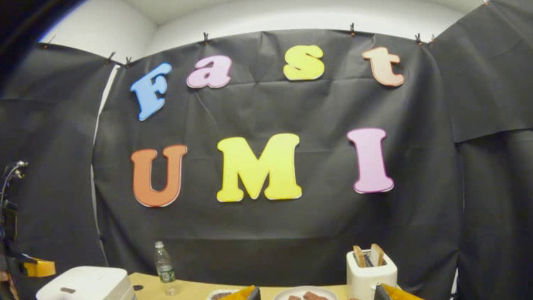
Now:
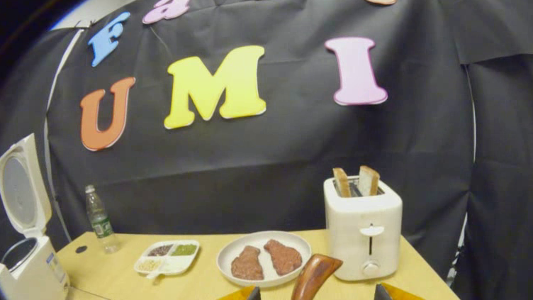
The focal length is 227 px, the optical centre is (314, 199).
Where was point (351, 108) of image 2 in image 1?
[366, 194]
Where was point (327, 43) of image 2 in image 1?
[348, 134]
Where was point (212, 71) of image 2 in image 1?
[257, 155]
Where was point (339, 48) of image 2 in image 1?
[358, 140]
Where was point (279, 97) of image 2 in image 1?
[312, 184]
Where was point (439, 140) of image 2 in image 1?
[434, 212]
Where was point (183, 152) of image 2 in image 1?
[233, 222]
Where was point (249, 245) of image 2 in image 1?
[292, 295]
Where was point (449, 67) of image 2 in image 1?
[445, 146]
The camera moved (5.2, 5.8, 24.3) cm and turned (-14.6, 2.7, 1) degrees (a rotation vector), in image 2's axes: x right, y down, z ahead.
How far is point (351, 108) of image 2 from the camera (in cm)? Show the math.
Same point in image 1: (366, 194)
Lens distortion: too large to triangulate
Depth by eye: about 65.1 cm
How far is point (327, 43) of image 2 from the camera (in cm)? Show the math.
Same point in image 1: (348, 134)
Lens distortion: too large to triangulate
Depth by eye: about 58.6 cm
